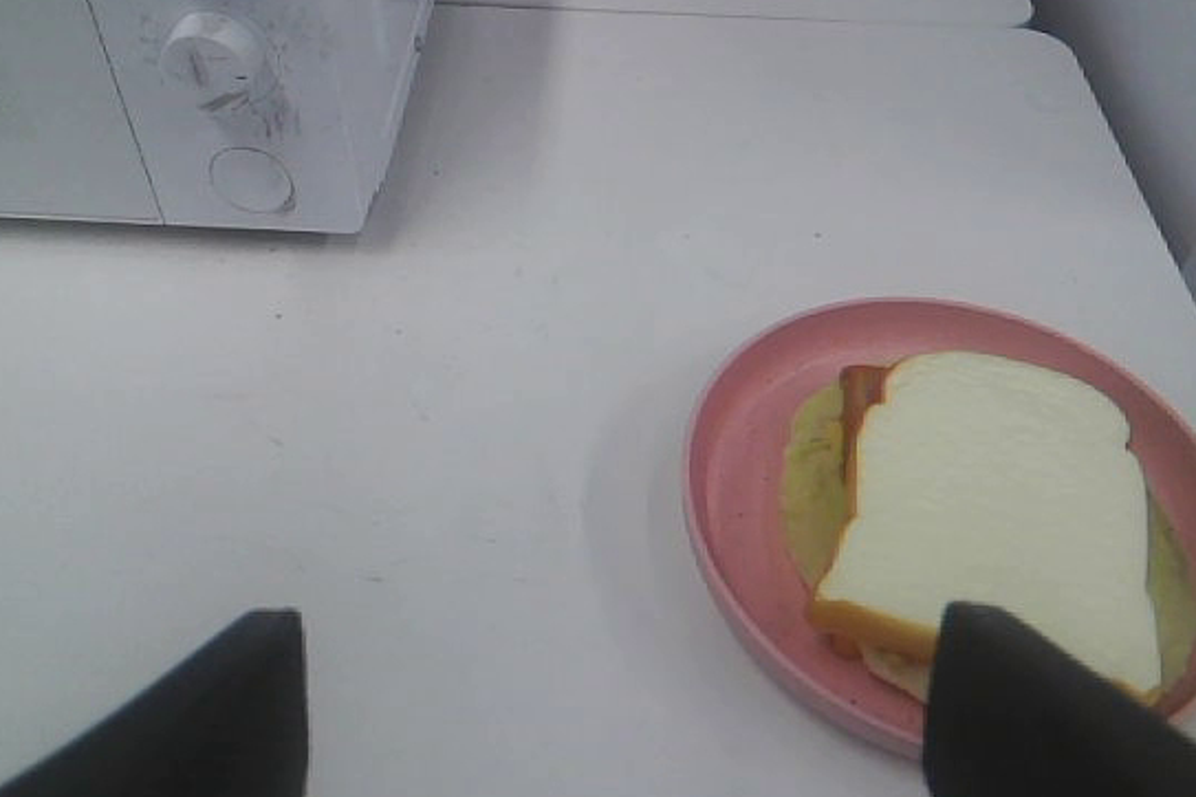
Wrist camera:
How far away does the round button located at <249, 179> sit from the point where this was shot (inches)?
about 19.6 in
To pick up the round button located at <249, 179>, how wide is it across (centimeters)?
about 3.6 cm
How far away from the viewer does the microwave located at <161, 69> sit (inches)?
about 18.0 in
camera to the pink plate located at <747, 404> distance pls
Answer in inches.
about 18.0 in
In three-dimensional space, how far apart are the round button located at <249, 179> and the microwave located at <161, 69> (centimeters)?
about 5.9 cm
